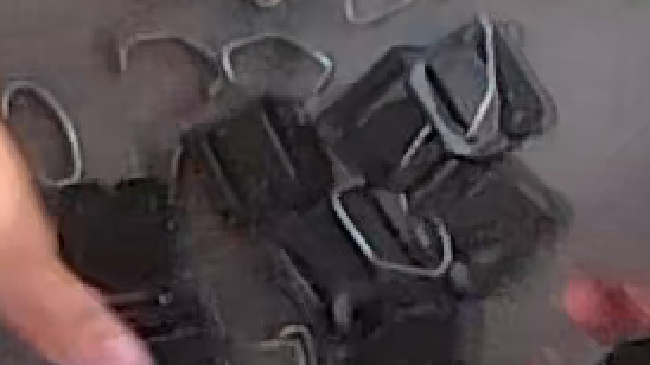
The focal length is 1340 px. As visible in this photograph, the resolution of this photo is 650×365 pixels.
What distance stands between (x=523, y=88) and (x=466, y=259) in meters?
0.05

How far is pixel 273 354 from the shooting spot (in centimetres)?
39.3

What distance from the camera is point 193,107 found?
408 mm

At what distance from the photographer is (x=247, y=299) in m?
0.40

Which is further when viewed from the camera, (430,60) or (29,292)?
(430,60)

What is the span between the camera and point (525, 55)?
399 millimetres

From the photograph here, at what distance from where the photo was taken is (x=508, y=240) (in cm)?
38.8

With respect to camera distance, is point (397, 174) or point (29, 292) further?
point (397, 174)

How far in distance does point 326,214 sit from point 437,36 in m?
0.06

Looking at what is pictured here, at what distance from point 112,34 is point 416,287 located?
0.12 metres

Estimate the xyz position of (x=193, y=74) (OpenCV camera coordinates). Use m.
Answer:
(-0.039, -0.033, 0.410)

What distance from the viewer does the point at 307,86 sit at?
0.40 meters

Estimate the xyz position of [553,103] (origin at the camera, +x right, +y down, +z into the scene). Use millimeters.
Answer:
(68, -24, 396)

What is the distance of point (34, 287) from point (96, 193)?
6.1 cm

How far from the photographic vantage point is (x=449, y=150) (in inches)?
15.40

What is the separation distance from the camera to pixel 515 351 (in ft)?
1.25

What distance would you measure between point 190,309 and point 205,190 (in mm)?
35

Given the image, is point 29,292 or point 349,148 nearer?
point 29,292

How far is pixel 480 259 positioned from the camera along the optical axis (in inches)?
15.26

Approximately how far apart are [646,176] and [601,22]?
1.94 inches

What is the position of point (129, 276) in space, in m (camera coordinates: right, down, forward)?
(-0.056, 0.027, 0.399)
